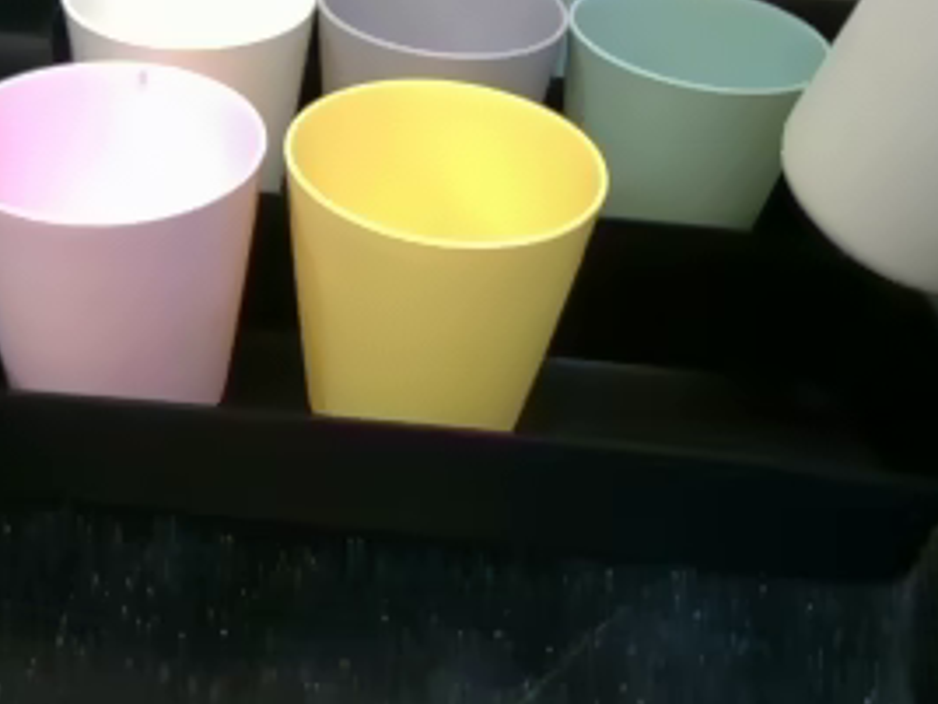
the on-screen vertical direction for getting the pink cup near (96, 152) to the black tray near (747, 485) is down
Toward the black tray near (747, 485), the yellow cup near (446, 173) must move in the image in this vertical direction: down.
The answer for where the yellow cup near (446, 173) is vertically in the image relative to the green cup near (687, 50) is down.
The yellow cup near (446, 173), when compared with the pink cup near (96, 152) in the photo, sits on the right.
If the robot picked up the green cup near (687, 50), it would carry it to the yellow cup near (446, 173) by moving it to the left in the frame.
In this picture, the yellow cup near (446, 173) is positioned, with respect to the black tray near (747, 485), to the left.
